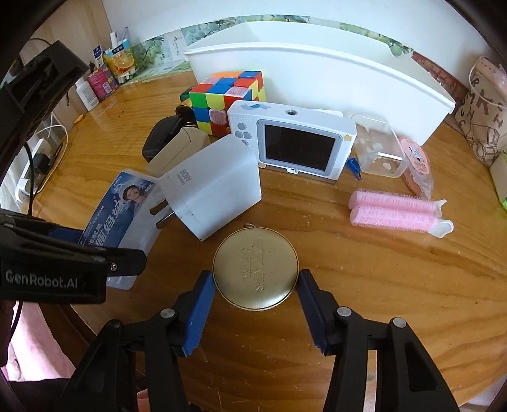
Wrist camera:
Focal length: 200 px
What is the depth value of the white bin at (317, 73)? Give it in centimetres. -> Maybe 13.9 cm.
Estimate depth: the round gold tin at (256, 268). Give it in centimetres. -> I'd estimate 10.9 cm.
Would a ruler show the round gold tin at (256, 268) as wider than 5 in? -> Nope.
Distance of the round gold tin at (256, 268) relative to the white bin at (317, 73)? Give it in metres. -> About 0.181 m.
